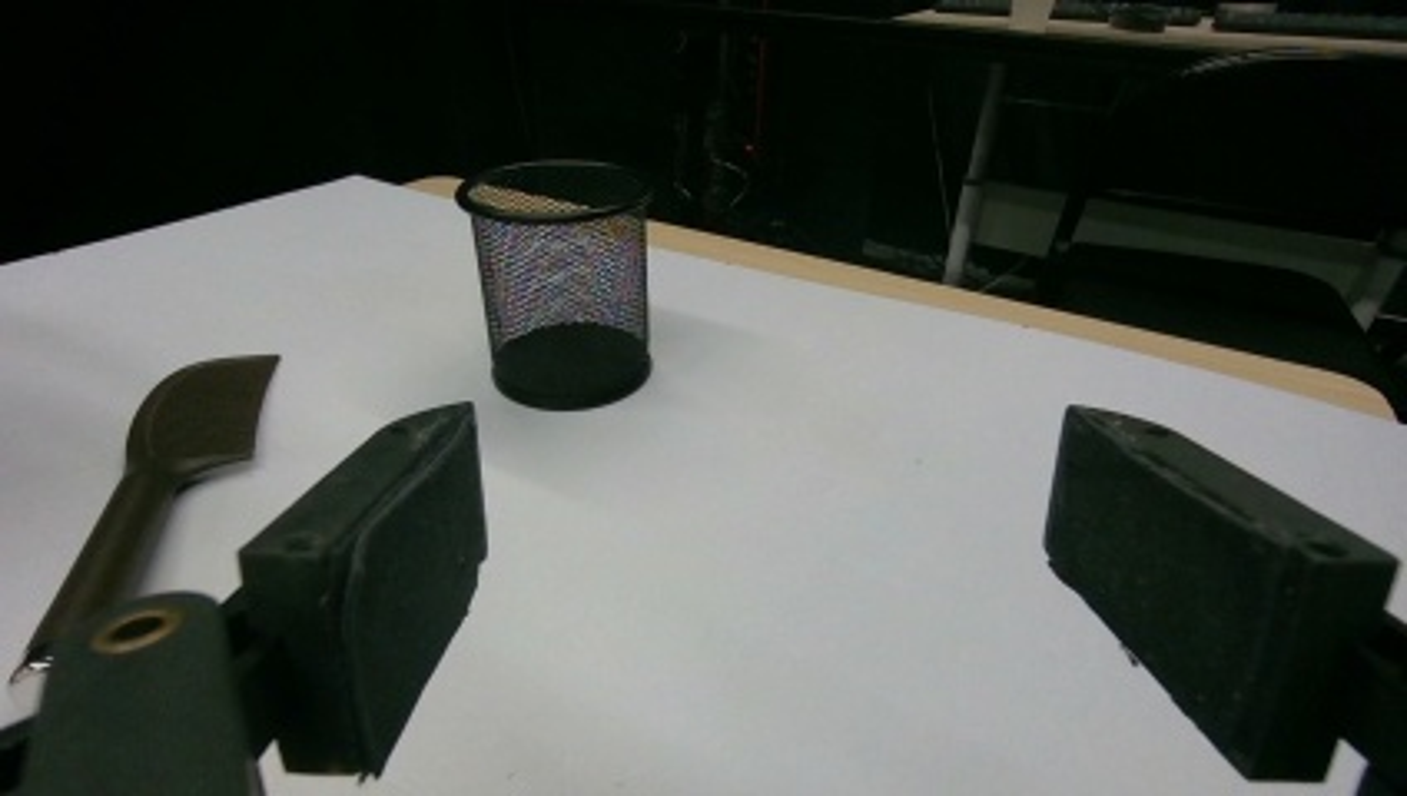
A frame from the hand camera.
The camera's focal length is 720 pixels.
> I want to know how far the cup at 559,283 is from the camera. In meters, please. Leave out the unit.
0.31
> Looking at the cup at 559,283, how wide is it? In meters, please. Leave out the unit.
0.07
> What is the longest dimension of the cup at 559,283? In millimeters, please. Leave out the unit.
124
